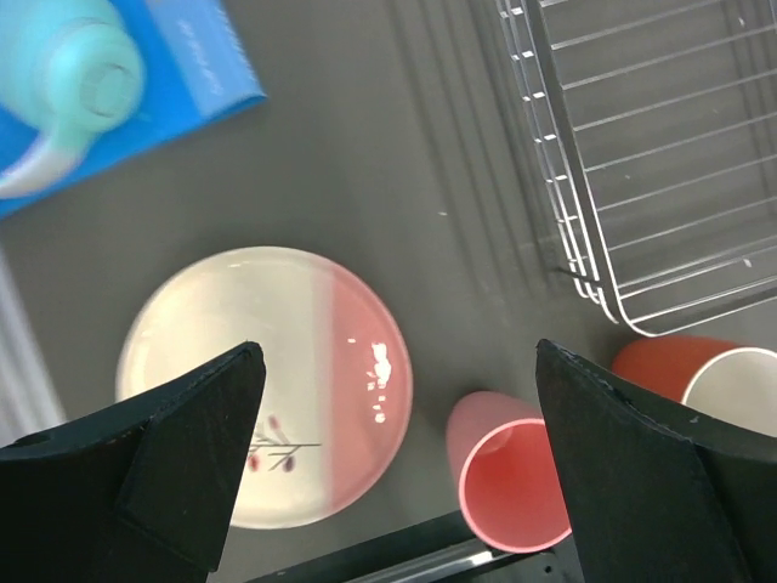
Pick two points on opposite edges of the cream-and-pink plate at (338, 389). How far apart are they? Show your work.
Physical size ≈ 20.8 cm
Edge pixels: (180, 273), (372, 484)
Size in the image = √((372 - 180)² + (484 - 273)²) = 285 px
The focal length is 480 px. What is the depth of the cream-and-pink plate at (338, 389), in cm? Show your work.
Distance = focal length · physical size / size in the image = 480 · 20.8 / 285 = 35.0 cm
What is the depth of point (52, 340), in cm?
34.3
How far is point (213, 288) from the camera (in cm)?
33.8
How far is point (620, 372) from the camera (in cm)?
35.7
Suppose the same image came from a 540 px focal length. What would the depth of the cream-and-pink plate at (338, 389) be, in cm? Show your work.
Distance = focal length · physical size / size in the image = 540 · 20.8 / 285 = 39.4 cm
